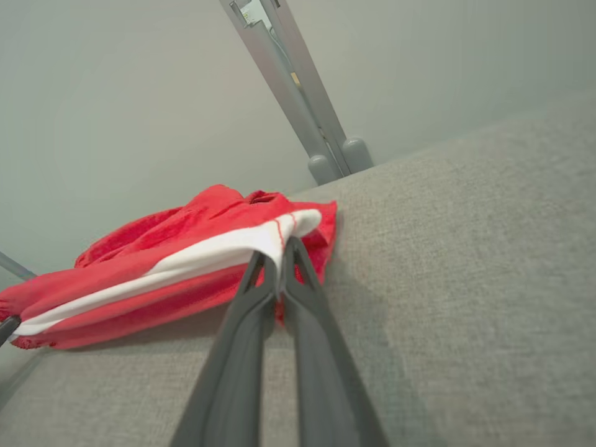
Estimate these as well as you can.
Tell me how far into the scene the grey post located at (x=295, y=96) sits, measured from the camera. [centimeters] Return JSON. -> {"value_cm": 47.6}
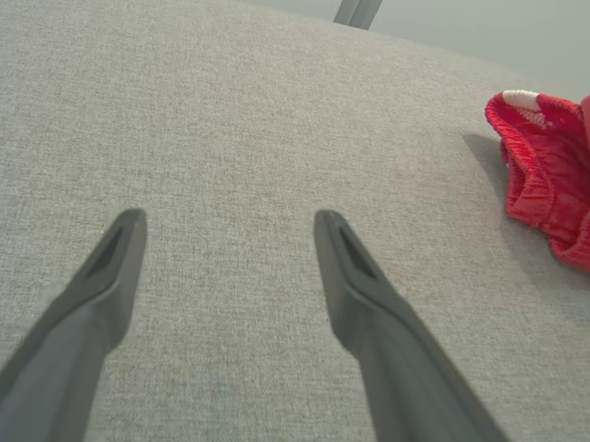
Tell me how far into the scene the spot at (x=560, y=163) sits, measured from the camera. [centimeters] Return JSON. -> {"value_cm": 27.3}
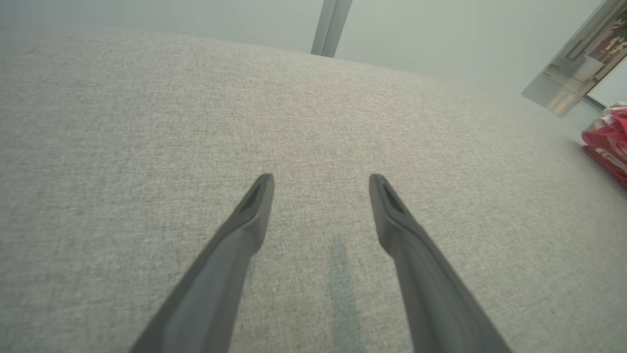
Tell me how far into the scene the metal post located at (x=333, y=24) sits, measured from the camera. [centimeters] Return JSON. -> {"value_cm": 59.4}
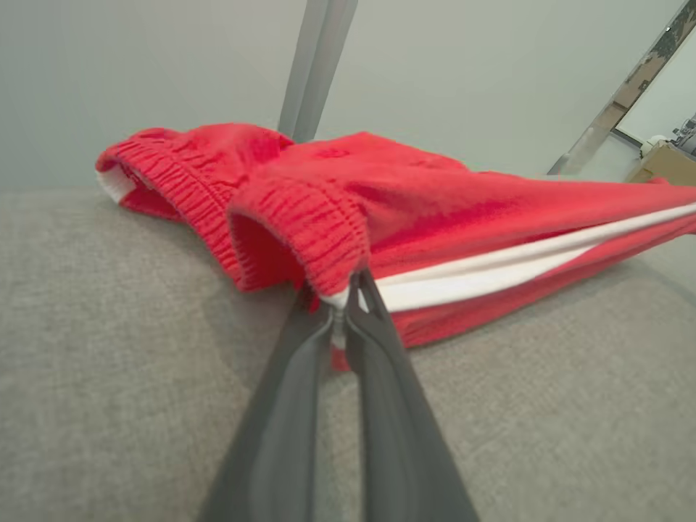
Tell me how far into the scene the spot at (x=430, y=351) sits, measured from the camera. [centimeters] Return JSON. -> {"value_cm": 15.6}
